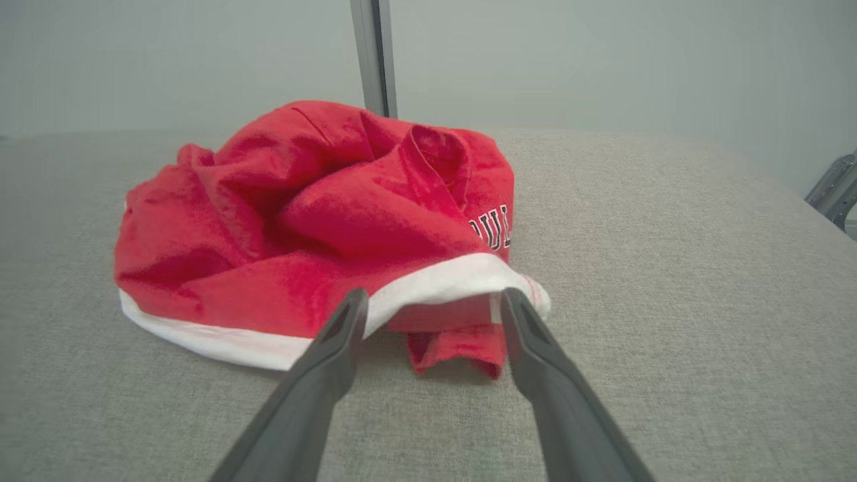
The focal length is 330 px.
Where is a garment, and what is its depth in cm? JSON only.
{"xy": [335, 215], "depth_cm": 15.0}
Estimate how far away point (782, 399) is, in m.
0.15
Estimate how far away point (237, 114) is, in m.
0.72
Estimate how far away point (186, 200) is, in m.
0.17
